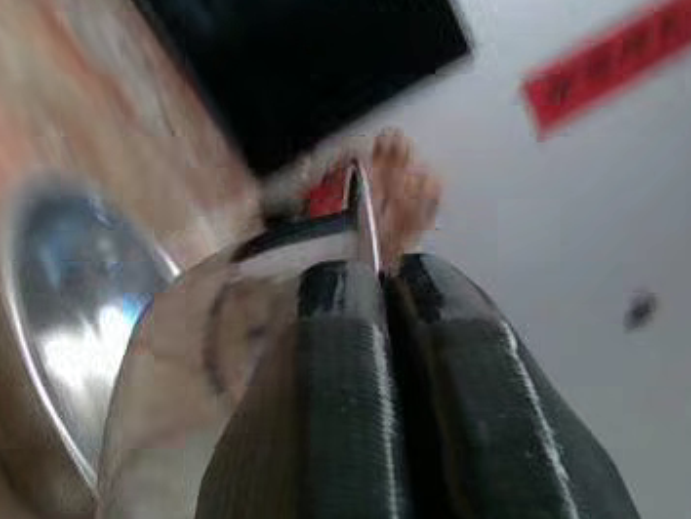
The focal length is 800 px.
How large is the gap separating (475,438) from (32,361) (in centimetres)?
21.7

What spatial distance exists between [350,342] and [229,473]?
0.015 metres

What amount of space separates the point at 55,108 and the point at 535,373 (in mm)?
495

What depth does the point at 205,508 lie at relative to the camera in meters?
0.064

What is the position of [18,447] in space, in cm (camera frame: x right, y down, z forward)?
(-10.7, 6.2, 25.7)

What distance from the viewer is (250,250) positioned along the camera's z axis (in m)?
0.150

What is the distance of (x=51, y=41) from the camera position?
0.572 meters

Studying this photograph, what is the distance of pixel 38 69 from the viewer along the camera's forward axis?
51.4cm

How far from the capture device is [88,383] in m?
0.305

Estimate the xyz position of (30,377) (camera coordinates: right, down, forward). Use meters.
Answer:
(-0.099, 0.037, 0.247)

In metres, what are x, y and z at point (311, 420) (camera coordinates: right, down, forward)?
(-0.003, 0.012, 0.061)

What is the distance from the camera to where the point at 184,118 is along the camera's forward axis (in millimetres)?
927

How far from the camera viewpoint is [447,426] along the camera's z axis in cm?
6.5

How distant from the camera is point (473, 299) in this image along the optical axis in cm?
8.2

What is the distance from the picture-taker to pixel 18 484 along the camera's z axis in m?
0.253
